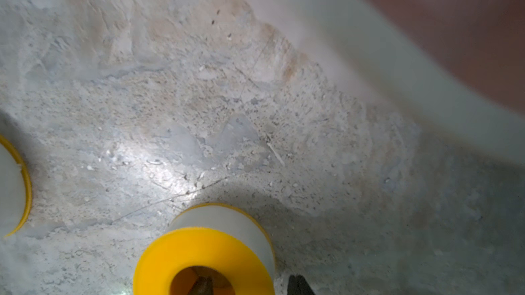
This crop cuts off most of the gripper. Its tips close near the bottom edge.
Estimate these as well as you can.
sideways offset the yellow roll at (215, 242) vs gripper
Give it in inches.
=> Left by 0.4 inches.
